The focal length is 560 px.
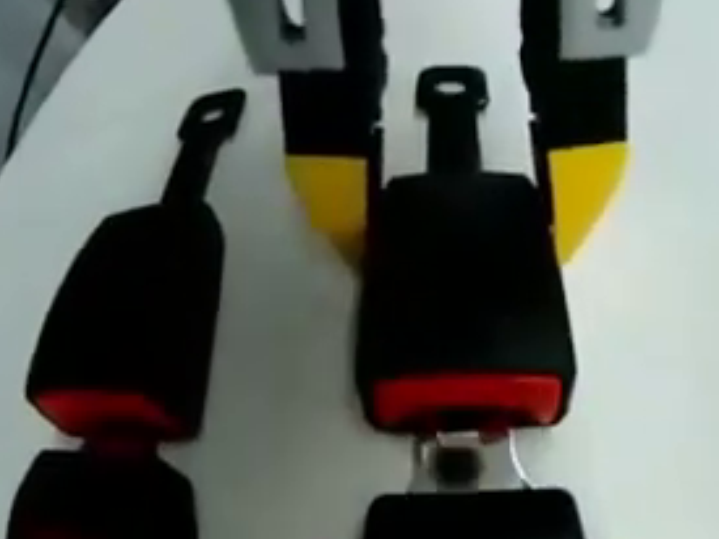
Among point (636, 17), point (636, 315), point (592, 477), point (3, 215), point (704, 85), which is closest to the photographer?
point (636, 17)

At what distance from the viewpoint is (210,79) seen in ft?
0.84

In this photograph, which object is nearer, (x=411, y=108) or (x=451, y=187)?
(x=451, y=187)

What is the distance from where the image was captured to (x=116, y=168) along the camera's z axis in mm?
229

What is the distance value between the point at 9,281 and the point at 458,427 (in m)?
0.20

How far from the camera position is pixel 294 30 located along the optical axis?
118 millimetres

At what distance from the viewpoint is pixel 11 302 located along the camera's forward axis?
0.20 meters

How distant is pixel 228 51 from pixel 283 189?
118 millimetres

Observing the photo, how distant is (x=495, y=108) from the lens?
0.21m

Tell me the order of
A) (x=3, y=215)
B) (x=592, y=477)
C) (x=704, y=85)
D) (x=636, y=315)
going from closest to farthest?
(x=592, y=477)
(x=636, y=315)
(x=704, y=85)
(x=3, y=215)

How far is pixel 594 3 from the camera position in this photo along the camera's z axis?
0.10 meters

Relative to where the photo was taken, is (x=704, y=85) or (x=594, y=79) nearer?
(x=594, y=79)

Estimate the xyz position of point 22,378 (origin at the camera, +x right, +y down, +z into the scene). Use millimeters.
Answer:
(-126, 35, 174)

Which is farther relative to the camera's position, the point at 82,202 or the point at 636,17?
the point at 82,202

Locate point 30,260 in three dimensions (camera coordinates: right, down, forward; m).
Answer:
(-0.142, -0.007, 0.208)

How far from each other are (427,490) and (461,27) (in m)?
0.22

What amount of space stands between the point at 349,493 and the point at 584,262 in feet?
0.32

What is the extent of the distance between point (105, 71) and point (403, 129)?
195 mm

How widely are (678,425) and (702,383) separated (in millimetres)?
16

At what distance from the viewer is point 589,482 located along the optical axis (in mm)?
124

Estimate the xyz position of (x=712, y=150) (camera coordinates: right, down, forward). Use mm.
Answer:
(136, -51, 183)

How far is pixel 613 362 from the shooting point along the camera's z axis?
0.14 m

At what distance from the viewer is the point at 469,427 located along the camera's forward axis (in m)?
0.12
